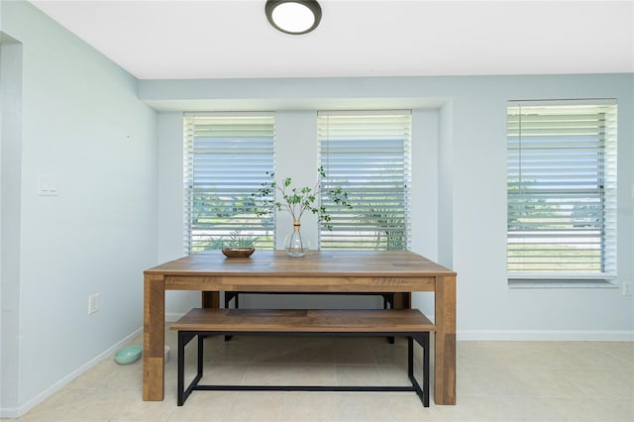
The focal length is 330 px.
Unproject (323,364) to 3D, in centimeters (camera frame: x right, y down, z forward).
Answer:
(5, 109, 236)

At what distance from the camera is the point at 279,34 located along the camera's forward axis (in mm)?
2201

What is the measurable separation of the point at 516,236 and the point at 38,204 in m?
3.57

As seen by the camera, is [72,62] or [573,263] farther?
[573,263]

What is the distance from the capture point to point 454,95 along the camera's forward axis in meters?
2.87

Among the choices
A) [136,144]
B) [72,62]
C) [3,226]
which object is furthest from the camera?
[136,144]

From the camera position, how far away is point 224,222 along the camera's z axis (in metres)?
3.29

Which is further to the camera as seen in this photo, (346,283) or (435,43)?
(435,43)

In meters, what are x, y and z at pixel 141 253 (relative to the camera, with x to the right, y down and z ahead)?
(-1.60, 0.38, 3.01)

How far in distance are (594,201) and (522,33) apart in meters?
1.73

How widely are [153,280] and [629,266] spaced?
12.4 feet

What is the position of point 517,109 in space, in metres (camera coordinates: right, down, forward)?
(1.79, -0.90, 2.94)

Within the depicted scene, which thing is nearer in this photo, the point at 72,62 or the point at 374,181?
the point at 72,62

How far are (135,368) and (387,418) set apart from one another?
175 centimetres

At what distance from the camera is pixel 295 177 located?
10.5 feet

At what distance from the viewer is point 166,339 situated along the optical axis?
282 centimetres

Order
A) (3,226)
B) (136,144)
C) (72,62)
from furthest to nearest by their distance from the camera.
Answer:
(136,144)
(72,62)
(3,226)

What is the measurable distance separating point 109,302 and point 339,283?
73.6 inches

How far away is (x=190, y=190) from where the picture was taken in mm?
3307

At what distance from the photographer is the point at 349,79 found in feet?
9.39

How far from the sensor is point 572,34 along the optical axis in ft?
7.21

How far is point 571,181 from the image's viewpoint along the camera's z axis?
2951 millimetres

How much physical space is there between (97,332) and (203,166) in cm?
167
